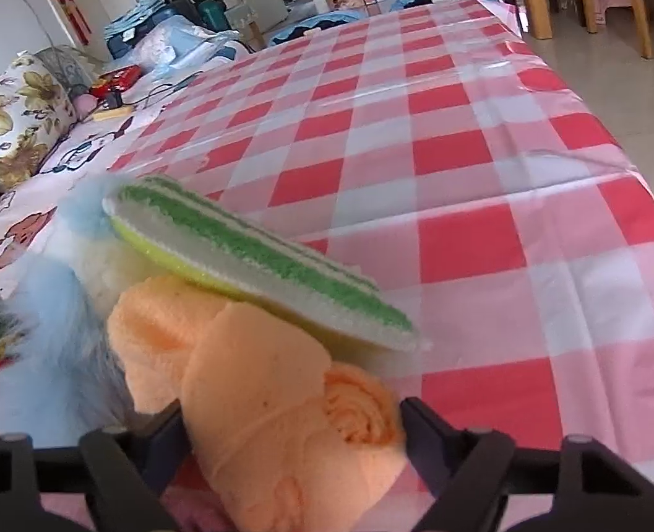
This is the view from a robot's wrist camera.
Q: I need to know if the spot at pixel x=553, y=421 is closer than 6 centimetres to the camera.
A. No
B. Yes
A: A
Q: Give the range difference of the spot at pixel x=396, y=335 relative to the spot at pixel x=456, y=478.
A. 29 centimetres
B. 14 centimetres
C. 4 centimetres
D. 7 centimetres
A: D
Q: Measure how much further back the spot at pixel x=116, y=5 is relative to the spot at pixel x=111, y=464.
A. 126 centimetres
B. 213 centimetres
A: B
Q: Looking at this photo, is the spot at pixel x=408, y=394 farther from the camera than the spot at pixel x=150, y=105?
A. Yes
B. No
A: B
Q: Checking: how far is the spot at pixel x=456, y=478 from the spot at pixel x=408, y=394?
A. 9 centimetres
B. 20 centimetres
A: A
